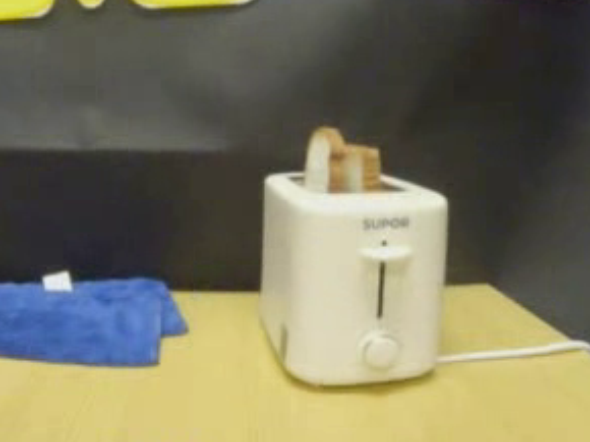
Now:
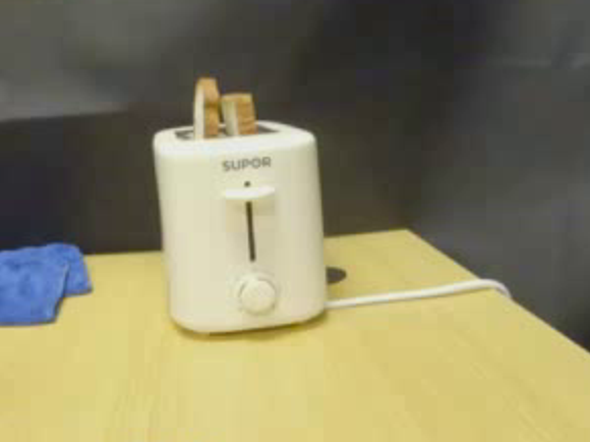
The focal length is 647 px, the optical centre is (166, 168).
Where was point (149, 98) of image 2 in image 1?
[257, 140]
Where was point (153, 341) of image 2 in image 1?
[260, 388]
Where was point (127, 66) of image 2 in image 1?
[235, 104]
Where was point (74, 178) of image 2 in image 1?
[172, 214]
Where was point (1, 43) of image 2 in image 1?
[103, 69]
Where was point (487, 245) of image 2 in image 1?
[568, 305]
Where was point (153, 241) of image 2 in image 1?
[248, 283]
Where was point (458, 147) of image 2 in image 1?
[551, 208]
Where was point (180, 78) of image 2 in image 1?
[292, 122]
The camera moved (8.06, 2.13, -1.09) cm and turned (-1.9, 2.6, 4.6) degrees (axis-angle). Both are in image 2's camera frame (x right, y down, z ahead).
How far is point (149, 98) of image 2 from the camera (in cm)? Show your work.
In image 1: (257, 140)
Lens distortion: too large to triangulate
Estimated depth ~ 70.7 cm
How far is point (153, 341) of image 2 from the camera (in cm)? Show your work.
In image 1: (260, 388)
Lens distortion: too large to triangulate
Estimated depth ~ 48.7 cm
